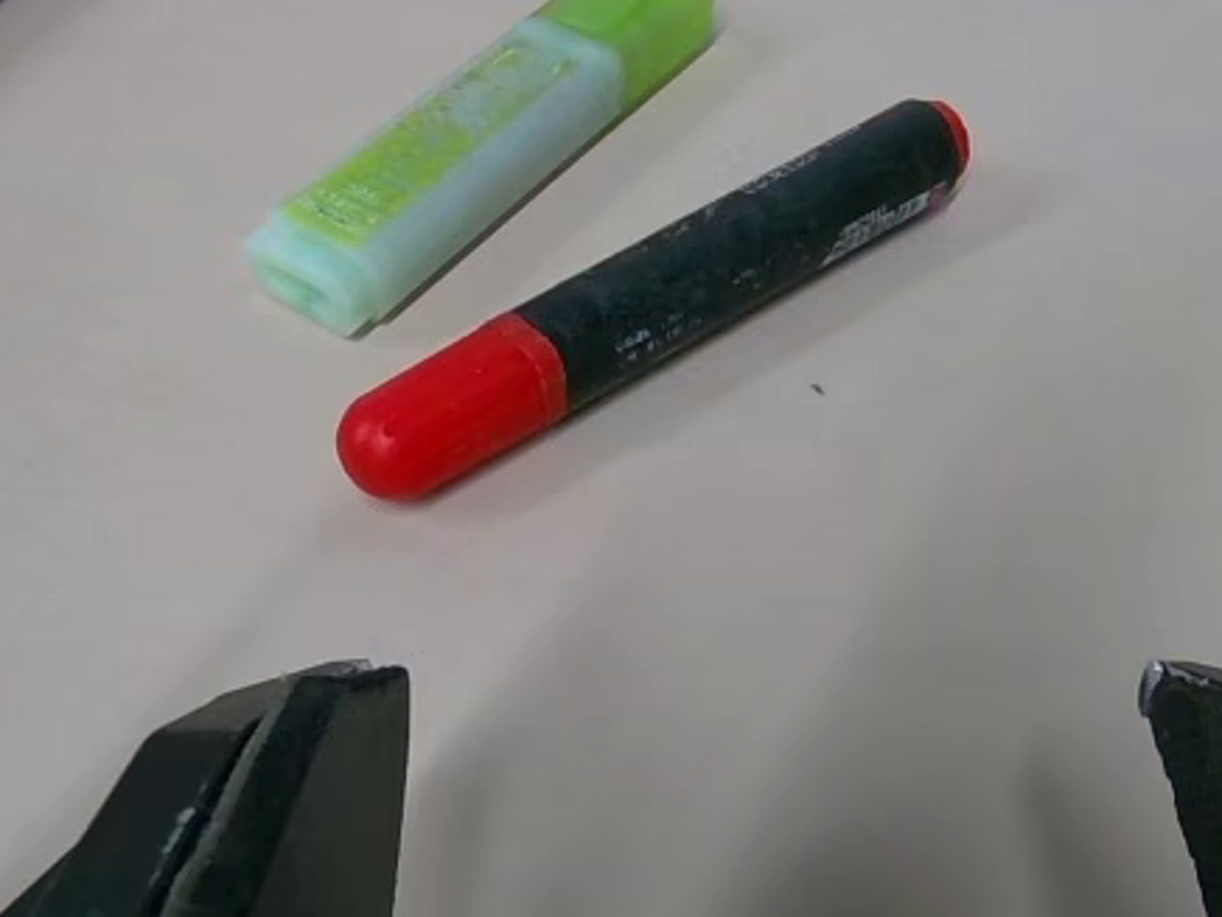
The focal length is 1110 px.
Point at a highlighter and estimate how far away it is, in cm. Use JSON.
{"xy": [368, 231], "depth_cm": 17.1}
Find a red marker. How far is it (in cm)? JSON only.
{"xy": [679, 287], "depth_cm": 16.4}
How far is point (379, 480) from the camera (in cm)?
15.0
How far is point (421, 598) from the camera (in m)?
0.149
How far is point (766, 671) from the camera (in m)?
0.143
